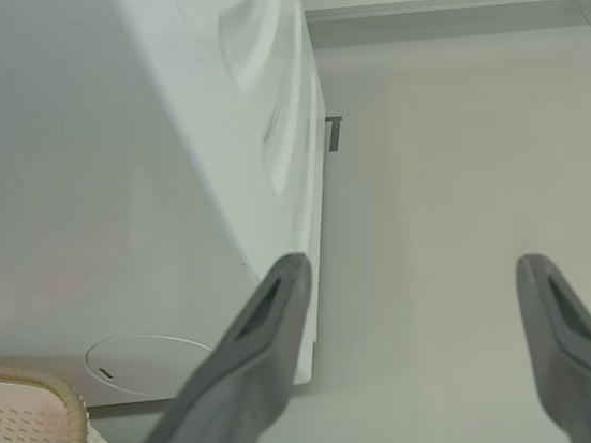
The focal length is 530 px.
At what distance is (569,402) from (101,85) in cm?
21.9

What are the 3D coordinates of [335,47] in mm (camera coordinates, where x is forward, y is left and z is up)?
(861, -65, 283)

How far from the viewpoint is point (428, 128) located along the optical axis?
0.676 meters

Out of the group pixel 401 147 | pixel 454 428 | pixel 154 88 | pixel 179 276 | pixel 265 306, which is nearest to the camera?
pixel 265 306

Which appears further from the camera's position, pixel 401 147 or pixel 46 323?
pixel 401 147

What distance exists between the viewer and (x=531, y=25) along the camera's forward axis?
806 millimetres

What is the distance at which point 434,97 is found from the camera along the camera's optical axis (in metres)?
0.721

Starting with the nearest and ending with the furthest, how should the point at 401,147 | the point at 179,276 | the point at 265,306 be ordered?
the point at 265,306 < the point at 179,276 < the point at 401,147

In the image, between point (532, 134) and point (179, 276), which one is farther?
point (532, 134)

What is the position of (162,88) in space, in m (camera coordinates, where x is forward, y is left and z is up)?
(0.237, 0.055, 0.056)

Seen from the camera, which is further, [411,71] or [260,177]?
[411,71]

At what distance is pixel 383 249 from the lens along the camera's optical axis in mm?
551

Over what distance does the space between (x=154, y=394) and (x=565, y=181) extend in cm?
47.0

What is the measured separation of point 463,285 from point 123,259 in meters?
0.316

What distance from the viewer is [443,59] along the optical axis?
78.3 centimetres

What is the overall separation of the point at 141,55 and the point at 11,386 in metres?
0.265

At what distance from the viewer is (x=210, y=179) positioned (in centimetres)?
27.7

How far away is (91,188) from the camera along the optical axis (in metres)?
0.280

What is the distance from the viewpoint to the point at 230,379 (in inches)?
2.92

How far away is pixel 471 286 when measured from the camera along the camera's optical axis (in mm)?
496

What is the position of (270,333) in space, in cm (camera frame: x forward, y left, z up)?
(8.1, 0.4, -1.7)

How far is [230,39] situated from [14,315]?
0.221m

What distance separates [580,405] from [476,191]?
0.540 meters
